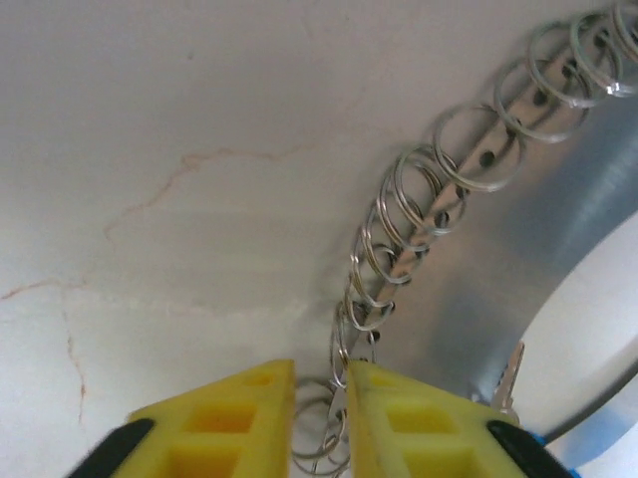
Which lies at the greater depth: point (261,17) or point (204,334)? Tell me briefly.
Probably point (204,334).
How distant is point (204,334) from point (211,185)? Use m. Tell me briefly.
0.044 m
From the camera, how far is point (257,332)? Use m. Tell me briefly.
Around 0.116 m.
